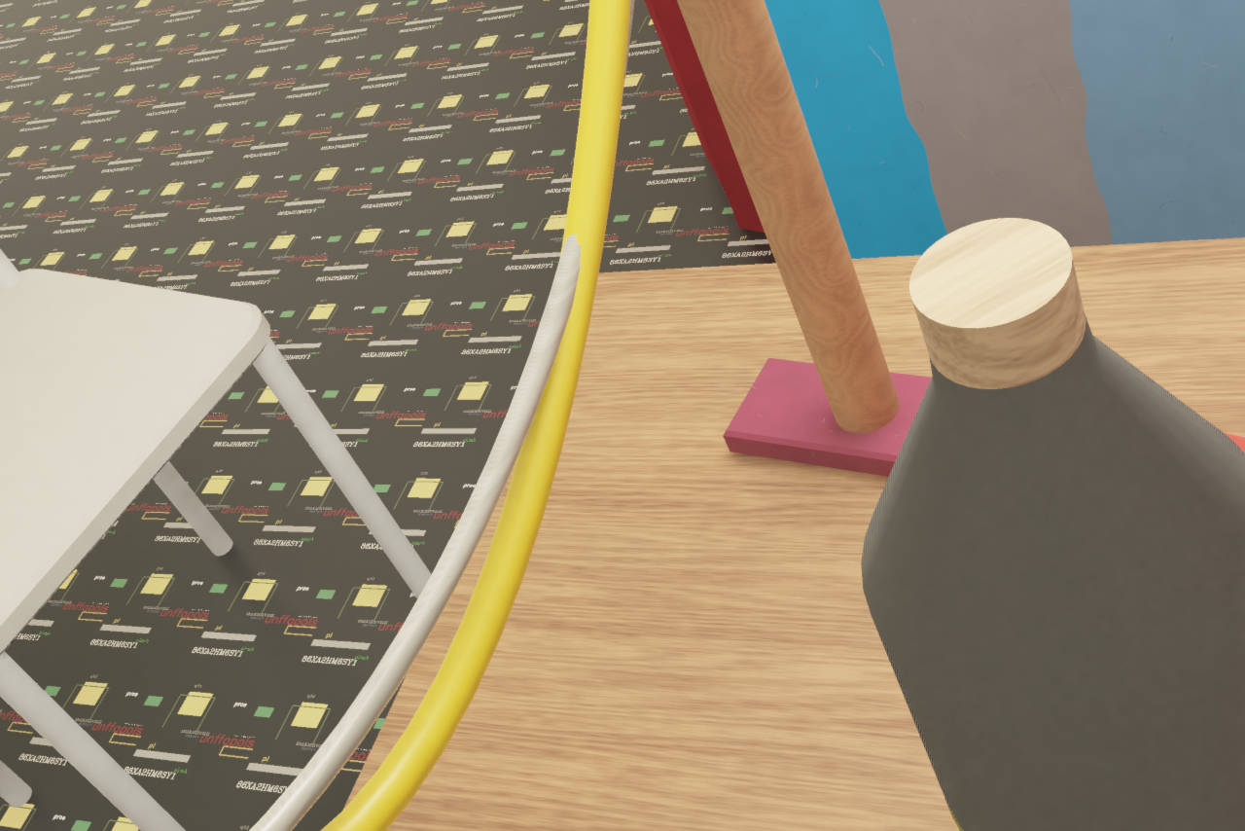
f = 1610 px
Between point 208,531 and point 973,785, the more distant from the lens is point 208,531.
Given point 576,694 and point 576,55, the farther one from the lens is point 576,55.
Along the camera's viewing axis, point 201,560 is 80.4 in out.
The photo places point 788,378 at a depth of 29.1 in.
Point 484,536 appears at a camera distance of 29.9 in.
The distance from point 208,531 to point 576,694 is 56.0 in.
